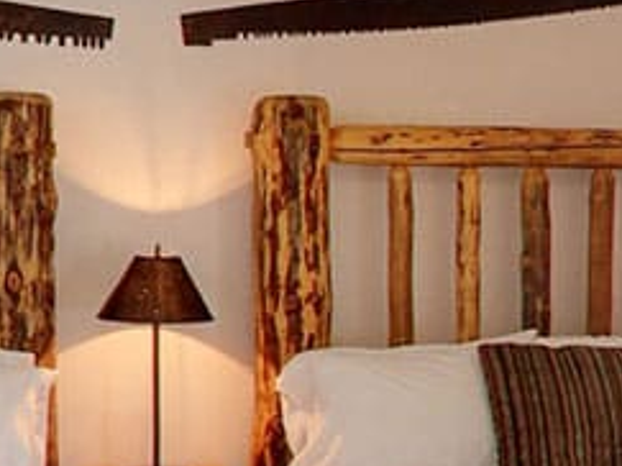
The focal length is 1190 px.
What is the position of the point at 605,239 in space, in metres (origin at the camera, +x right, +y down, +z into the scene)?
(0.73, 0.02, 3.03)

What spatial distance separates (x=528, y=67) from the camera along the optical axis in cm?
309

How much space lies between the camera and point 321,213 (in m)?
2.75

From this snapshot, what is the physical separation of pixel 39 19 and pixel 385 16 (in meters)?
0.85

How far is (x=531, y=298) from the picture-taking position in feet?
9.84

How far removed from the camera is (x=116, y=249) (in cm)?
283

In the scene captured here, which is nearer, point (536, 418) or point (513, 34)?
point (536, 418)

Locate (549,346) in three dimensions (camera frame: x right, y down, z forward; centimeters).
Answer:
(52, 25, 267)

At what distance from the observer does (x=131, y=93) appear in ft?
9.34

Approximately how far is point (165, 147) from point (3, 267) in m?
0.51

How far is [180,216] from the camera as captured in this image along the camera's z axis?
2.86 meters

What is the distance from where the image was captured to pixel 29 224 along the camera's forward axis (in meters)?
2.60

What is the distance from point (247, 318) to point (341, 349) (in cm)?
27

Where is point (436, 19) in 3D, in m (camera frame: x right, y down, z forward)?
(0.31, -0.53, 3.03)

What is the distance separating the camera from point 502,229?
10.0 ft

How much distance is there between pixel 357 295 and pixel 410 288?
0.15 meters

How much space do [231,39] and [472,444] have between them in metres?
1.12

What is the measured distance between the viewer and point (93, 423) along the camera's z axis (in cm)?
282

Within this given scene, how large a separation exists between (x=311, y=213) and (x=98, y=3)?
0.72m
